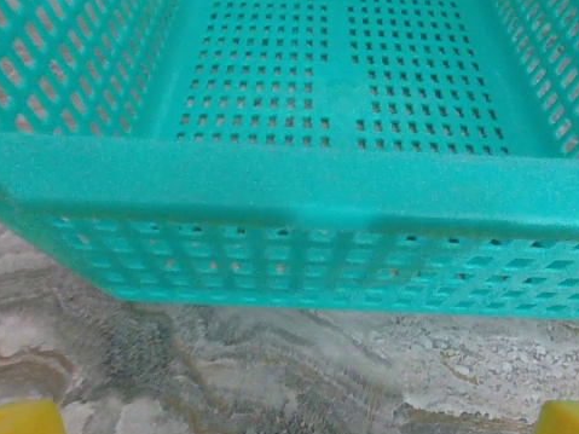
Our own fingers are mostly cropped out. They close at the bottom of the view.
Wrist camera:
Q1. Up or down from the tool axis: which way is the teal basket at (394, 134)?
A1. Move up.

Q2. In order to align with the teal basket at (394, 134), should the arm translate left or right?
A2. Right, no doubt.

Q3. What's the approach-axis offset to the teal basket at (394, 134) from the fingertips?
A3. 174 mm or so.

